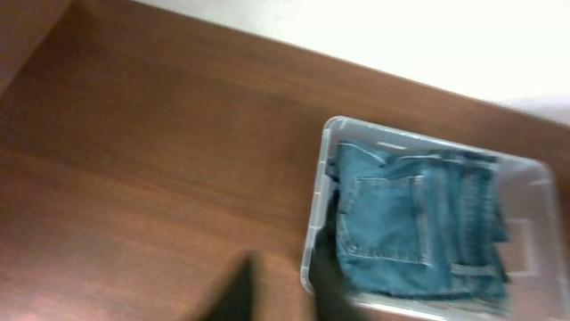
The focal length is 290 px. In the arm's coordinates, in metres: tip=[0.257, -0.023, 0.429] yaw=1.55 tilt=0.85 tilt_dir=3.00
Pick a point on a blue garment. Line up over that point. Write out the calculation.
Blue garment: at (420, 226)
Going straight down, the gripper lands at: (251, 275)
Error right in the picture ≈ 0.260 m
Error up in the picture ≈ 0.074 m
Picture right, in the arm's axes = (cos(yaw), sin(yaw)) = (cos(1.55), sin(1.55)) = (0.021, 1.000)
Picture up, in the arm's axes = (-sin(yaw), cos(yaw)) = (-1.000, 0.021)
Move = error right × picture right + error up × picture up = 0.260 × (0.021, 1.000) + 0.074 × (-1.000, 0.021) = (-0.069, 0.262) m
New position = tip + move = (0.257, -0.023) + (-0.069, 0.262) = (0.188, 0.239) m
Distance to move = √((-0.069)² + 0.262²) = 0.271 m
Lined up to begin with (within 0.02 m)? 0.271 ≥ 0.02, so no
